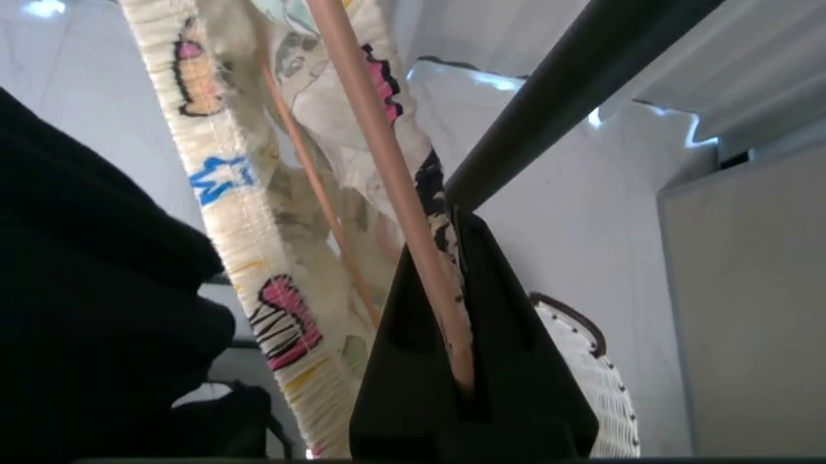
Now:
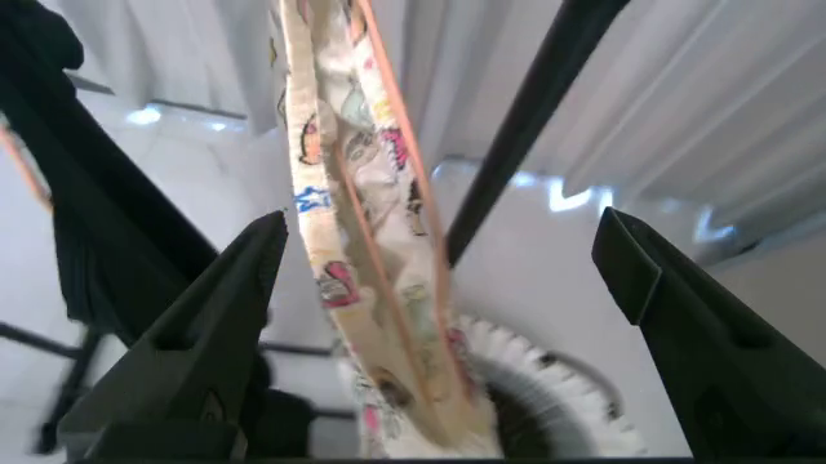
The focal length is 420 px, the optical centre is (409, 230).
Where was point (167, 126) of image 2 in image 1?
[75, 21]
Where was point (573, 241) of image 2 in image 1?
[555, 156]
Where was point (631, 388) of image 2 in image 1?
[603, 305]
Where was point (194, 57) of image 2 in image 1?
out of view
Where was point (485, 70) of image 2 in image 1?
out of view
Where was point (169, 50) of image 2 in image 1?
out of view
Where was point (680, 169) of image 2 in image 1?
[675, 75]
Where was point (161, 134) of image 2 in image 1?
[70, 31]
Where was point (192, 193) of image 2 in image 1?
[121, 108]
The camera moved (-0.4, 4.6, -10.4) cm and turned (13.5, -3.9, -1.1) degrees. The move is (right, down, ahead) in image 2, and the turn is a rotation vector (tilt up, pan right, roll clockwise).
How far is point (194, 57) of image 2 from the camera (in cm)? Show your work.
Same point in image 1: out of view, so can't triangulate
Estimated depth ≈ 120.1 cm
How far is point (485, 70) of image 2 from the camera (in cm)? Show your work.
Same point in image 1: out of view, so can't triangulate
Estimated depth ≈ 105.9 cm
